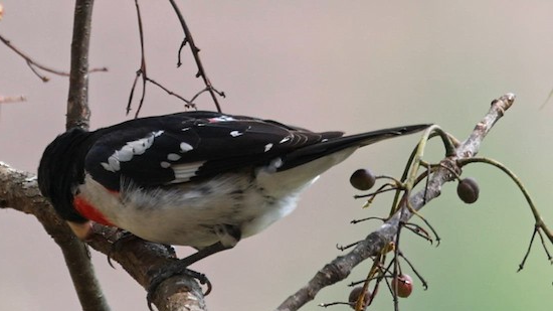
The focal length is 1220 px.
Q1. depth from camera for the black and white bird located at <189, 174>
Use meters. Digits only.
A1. 0.517

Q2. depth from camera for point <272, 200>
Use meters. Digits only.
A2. 0.517

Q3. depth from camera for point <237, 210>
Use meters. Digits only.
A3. 0.513

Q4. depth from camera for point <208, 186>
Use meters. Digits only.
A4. 0.513

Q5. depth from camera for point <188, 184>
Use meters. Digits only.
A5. 0.519

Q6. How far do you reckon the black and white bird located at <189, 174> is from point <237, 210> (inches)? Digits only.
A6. 1.0

